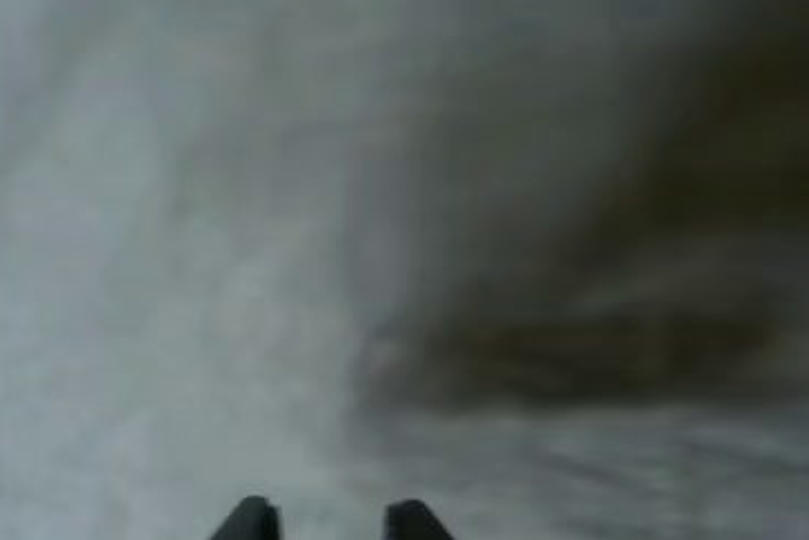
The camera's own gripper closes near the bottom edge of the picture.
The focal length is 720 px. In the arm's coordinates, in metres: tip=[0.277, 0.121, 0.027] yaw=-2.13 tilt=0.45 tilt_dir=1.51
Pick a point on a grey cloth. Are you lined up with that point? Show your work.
Grey cloth: pixel (70, 210)
Spot straight below the gripper: (416, 357)
Offset right in the picture ≈ -0.071 m
Offset up in the picture ≈ 0.012 m
Picture right, in the arm's axes = (cos(yaw), sin(yaw)) = (cos(-2.13), sin(-2.13)) = (-0.531, -0.848)
Picture up, in the arm's axes = (-sin(yaw), cos(yaw)) = (0.848, -0.531)
Move = offset right * picture right + offset up * picture up = -0.071 * (-0.531, -0.848) + 0.012 * (0.848, -0.531) = (0.048, 0.054) m
Target = tip + move = (0.277, 0.121) + (0.048, 0.054) = (0.325, 0.175) m
Distance to move = sqrt(0.048^2 + 0.054^2) = 0.072 m
Lined up (within 0.02 m)? 0.072 >= 0.02, so no
